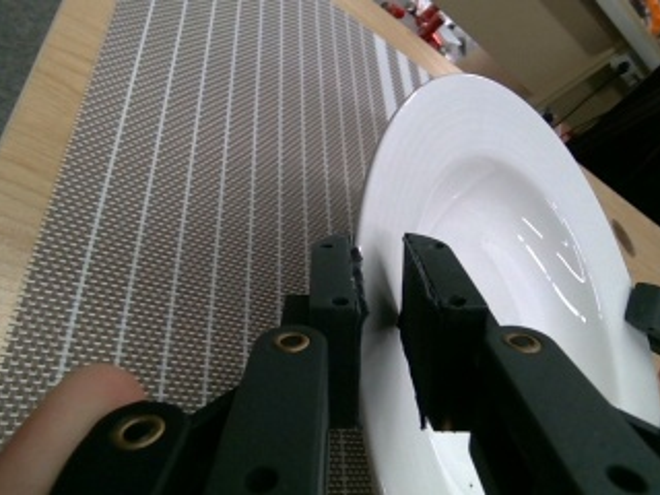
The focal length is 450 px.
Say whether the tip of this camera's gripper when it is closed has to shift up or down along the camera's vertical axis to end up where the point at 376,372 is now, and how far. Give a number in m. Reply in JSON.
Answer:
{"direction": "down", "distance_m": 0.020}

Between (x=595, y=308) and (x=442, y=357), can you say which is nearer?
(x=442, y=357)

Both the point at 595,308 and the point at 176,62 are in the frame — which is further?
the point at 595,308

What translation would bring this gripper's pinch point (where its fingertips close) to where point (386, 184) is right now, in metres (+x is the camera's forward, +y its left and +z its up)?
(0.006, -0.003, 0.023)

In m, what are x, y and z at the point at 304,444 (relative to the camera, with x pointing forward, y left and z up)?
(0.052, 0.003, -0.023)

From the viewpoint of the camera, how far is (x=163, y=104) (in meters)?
0.168

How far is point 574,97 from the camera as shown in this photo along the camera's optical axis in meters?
1.769

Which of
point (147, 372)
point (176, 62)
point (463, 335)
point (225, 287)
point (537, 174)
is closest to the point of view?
point (463, 335)

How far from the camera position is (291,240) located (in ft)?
0.588

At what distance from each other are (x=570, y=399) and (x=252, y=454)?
4.1 centimetres

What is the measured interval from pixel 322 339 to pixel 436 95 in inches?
4.61

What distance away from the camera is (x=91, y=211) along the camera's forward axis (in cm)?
13.5

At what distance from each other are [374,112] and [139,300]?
0.179m

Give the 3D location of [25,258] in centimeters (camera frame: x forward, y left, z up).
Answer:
(12.0, 8.1, -0.3)

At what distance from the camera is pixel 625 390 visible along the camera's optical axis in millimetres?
208

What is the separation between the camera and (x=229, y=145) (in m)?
0.180

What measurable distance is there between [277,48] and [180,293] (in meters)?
0.145

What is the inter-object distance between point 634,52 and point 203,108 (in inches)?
76.17

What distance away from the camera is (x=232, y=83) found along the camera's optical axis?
0.195 m

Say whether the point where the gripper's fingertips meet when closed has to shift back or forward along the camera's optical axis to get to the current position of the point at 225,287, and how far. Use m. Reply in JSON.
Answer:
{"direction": "forward", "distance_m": 0.040}

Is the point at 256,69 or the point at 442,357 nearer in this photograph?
the point at 442,357

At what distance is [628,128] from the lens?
1.337 m

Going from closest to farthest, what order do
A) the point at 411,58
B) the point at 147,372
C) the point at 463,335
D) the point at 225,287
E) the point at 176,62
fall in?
the point at 463,335 → the point at 147,372 → the point at 225,287 → the point at 176,62 → the point at 411,58

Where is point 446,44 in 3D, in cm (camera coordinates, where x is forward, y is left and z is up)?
(221.3, -58.4, 101.7)

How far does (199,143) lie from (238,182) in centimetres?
2.1

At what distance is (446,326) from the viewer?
0.248 ft

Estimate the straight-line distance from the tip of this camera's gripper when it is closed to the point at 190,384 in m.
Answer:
0.067
